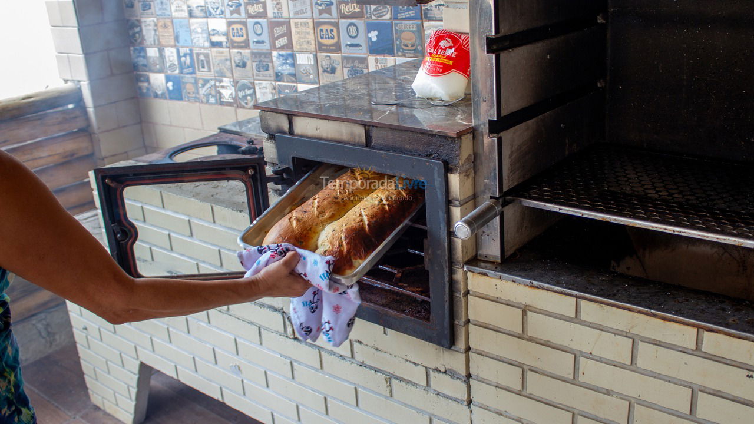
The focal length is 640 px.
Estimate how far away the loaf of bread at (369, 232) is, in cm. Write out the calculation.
Opposite edges: (332, 270), (423, 184)
Physical size: about 31.1 cm
Apparent size = sqrt((423 - 332)^2 + (270 - 184)^2) = 125 px
Depth = focal length * physical size / apparent size = 640 * 31.1 / 125 = 159.2 cm
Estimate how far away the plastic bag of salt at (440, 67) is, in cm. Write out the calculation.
Opposite edges: (442, 29), (441, 105)
Physical size: about 20.3 cm
Apparent size = sqrt((442 - 441)^2 + (105 - 29)^2) = 76 px
Depth = focal length * physical size / apparent size = 640 * 20.3 / 76 = 170.9 cm
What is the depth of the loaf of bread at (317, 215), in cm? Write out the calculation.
Opposite edges: (262, 244), (387, 176)
Physical size: about 37.4 cm
Apparent size = sqrt((387 - 262)^2 + (244 - 176)^2) = 142 px
Depth = focal length * physical size / apparent size = 640 * 37.4 / 142 = 168.6 cm
